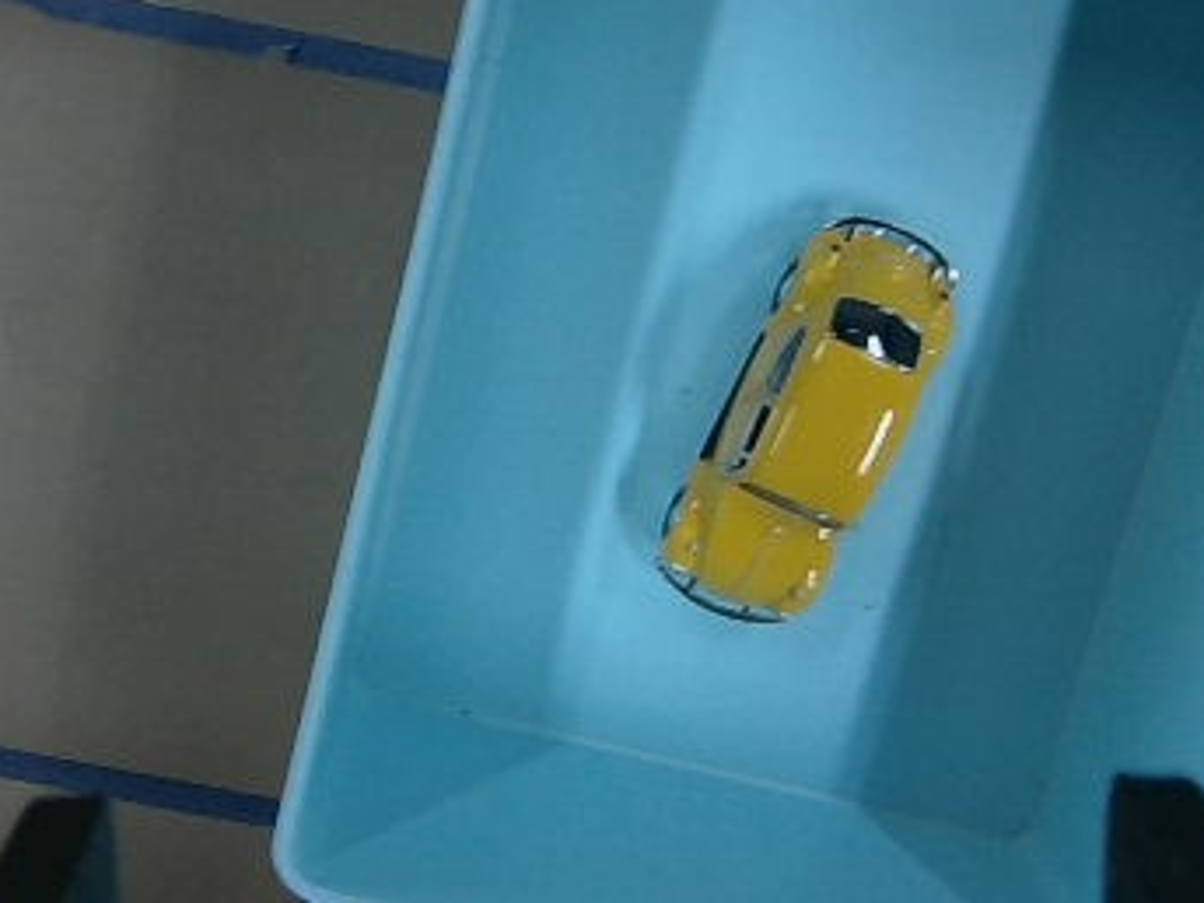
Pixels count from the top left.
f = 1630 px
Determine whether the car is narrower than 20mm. no
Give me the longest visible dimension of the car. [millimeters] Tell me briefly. Approximately 124mm.
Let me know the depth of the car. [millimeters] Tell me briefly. Depth: 448mm.
